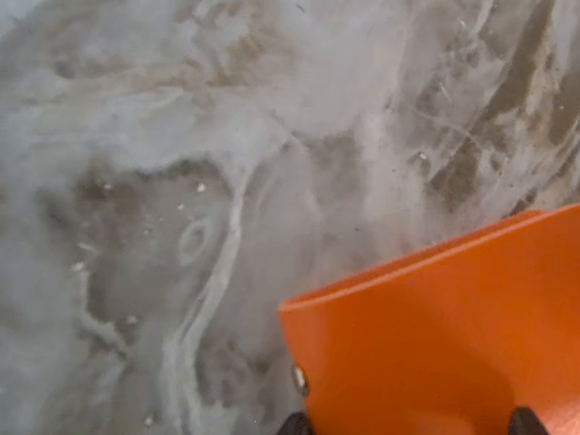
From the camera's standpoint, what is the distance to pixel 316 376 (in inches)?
3.61

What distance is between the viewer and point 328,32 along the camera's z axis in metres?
0.10

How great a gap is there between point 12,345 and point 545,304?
0.11 metres

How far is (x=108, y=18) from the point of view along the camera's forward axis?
10.3 cm

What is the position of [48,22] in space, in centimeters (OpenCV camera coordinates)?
(-4.6, -3.7, 10.3)

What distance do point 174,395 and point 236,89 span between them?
6.1cm

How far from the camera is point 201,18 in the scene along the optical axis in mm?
103

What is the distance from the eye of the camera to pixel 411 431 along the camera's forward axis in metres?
0.09

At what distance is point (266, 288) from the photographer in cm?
10.4

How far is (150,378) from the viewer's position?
0.10 metres

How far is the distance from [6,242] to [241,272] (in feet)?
0.14

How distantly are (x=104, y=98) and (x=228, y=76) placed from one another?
0.95 inches

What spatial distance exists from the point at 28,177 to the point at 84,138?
12mm

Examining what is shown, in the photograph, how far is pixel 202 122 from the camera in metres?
0.10

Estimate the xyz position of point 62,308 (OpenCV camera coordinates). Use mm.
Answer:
(-42, 16, 104)

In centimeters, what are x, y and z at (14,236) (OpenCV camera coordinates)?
(-5.0, 0.3, 10.4)

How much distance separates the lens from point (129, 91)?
0.339 ft

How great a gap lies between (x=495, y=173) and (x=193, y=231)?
0.232ft
